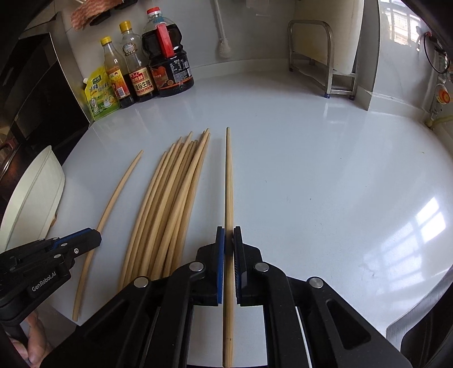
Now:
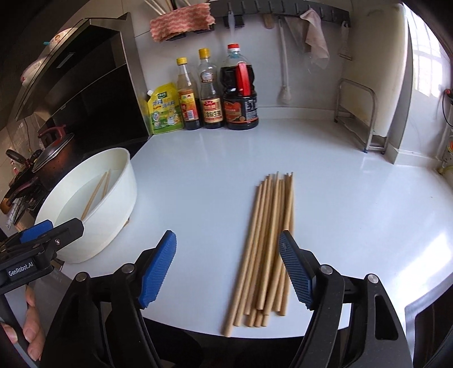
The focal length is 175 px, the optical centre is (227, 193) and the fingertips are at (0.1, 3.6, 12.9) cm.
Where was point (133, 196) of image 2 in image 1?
[57, 192]
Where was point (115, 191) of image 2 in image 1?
[33, 192]
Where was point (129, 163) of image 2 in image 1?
[49, 159]
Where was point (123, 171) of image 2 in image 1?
[41, 169]
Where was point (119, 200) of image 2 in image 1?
[38, 200]
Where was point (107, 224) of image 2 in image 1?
[33, 226]
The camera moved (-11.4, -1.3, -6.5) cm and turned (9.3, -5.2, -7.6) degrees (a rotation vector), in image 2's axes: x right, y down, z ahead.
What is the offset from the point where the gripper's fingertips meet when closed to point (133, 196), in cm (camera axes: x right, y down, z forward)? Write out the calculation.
Match in image 1: (57, 192)
Lens distortion: too large to triangulate
Estimated depth: about 29.1 cm
Right of the camera: about -17.5 cm
Down from the camera: about 0.5 cm
Offset = (right, down, depth) - fingertips = (-17.5, 0.5, 29.1) - (0.1, 3.6, 12.9) = (-17.6, -3.1, 16.2) cm
Between the fingers? no
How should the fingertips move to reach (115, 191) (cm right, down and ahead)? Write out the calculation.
Match in image 1: (33, 192)
Lens distortion: too large to triangulate
Estimated depth: about 22.7 cm
Right of the camera: about -17.1 cm
Down from the camera: about -0.3 cm
Offset = (right, down, depth) - fingertips = (-17.1, -0.3, 22.7) - (0.1, 3.6, 12.9) = (-17.2, -3.9, 9.8) cm
Between the fingers? no
